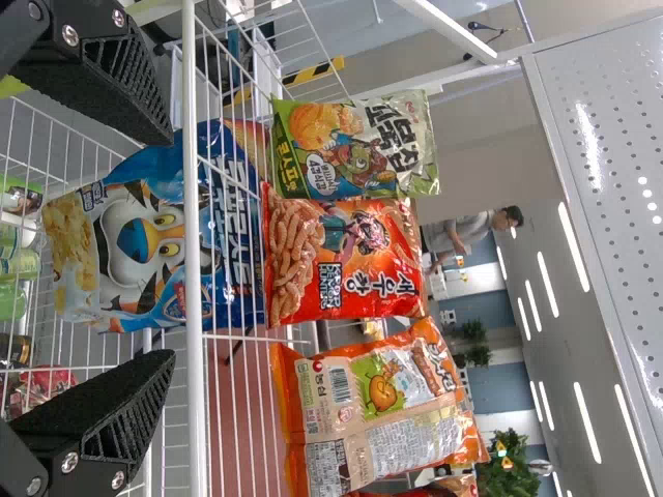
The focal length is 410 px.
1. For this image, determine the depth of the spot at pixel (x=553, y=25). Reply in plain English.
Looks like 169.2 centimeters.
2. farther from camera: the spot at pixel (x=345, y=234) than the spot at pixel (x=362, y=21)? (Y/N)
N
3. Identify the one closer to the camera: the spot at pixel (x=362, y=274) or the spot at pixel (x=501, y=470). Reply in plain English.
The spot at pixel (x=362, y=274) is closer.
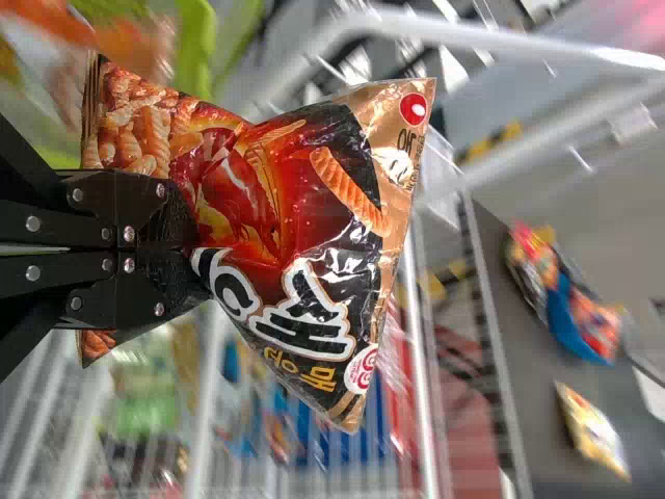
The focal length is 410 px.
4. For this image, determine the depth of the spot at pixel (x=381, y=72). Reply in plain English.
Looks like 294.8 centimeters.
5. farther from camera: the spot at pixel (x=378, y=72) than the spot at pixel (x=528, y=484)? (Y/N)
Y
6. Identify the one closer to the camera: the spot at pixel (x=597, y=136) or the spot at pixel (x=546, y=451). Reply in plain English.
The spot at pixel (x=546, y=451) is closer.
